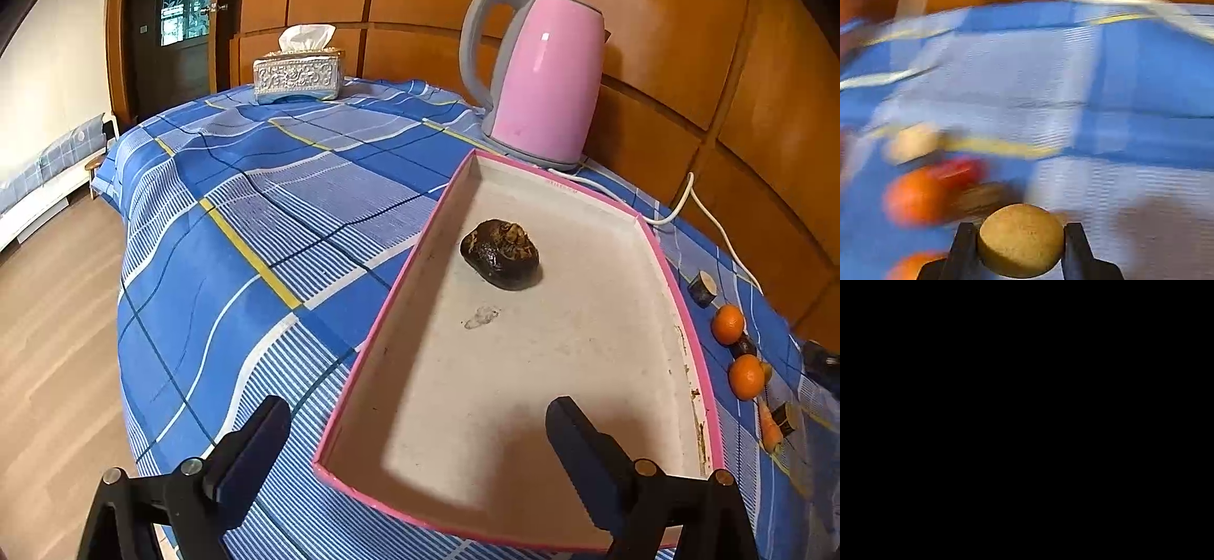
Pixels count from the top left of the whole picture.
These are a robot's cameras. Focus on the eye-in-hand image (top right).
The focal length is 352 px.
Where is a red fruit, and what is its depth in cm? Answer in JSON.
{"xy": [964, 169], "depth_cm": 23.0}
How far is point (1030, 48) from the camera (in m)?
0.333
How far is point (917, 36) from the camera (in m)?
0.407
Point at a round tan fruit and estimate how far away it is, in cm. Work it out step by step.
Pixel: (1020, 240)
Edge pixels: (1017, 278), (1024, 203)
Apparent size = sqrt((1024 - 1017)**2 + (278 - 203)**2) = 75 px
Physical size ~ 2.6 cm
Depth = focal length * physical size / apparent size = 352 * 2.6 / 75 = 12.2 cm
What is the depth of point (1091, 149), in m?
0.240
